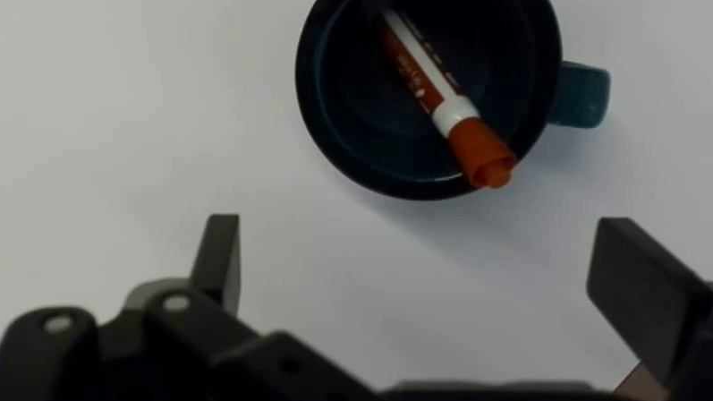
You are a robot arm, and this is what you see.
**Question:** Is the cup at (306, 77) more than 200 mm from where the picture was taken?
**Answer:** yes

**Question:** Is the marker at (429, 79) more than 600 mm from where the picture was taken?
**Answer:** no

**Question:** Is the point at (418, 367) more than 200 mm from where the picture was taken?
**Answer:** yes

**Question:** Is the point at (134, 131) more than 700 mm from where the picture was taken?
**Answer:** no

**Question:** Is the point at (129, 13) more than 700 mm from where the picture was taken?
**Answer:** no

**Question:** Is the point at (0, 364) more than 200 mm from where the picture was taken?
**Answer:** no

